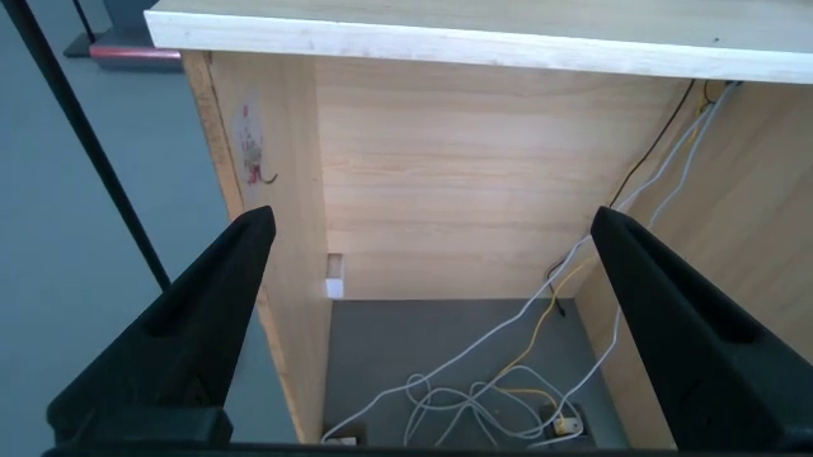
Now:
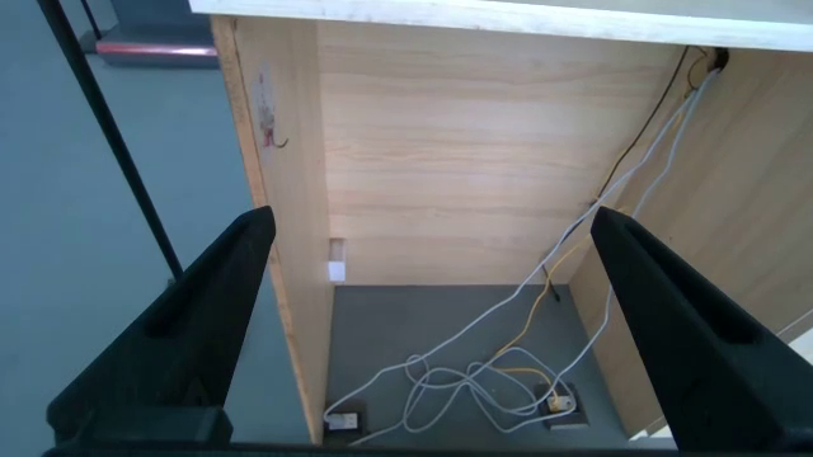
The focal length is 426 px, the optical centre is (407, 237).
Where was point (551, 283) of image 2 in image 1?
[557, 299]
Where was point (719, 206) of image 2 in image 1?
[737, 226]
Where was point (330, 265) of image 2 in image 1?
[328, 282]
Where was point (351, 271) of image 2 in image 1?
[349, 286]
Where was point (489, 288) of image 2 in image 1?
[493, 303]
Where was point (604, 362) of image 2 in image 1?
[612, 382]
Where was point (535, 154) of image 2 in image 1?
[541, 168]
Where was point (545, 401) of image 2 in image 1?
[551, 424]
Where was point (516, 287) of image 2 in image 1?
[522, 304]
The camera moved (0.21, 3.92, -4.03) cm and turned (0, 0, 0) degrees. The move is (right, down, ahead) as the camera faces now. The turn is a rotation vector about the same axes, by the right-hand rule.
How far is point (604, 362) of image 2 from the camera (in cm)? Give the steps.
In image 1: (612, 382)
Lens distortion: small
Corrected for the turn = (612, 382) rotated by (0, 0, 0) degrees = (612, 382)
Shift in y = 382 - 362 = 20 px
Pixels from centre = 382 - 237 = 145 px
Depth = (focal length * move down - pixels from centre * move ahead) / shift = (426 * 3.92 - 145 * (-4.03)) / 20 = (1669.92 - (-584.35)) / 20 = 2254.27 / 20 = 112.7 cm
